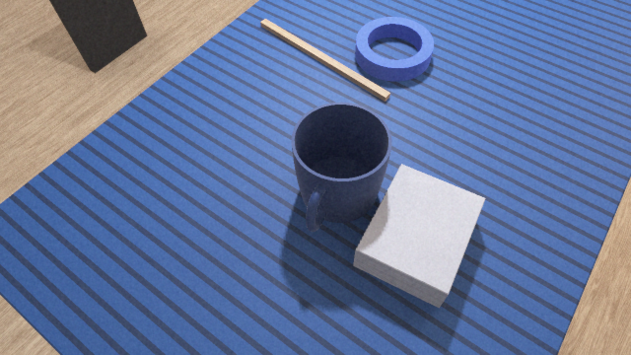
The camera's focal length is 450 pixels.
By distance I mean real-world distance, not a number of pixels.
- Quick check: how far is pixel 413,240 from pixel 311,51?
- 33.0 centimetres
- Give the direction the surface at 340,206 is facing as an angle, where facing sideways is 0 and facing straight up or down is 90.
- 4 deg
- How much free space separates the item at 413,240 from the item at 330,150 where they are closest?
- 0.8 centimetres
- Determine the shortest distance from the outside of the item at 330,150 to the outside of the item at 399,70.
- 14.2 centimetres
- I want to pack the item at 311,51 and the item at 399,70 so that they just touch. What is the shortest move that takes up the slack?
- 1.6 centimetres
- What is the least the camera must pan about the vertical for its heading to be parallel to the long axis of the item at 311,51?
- 46 deg
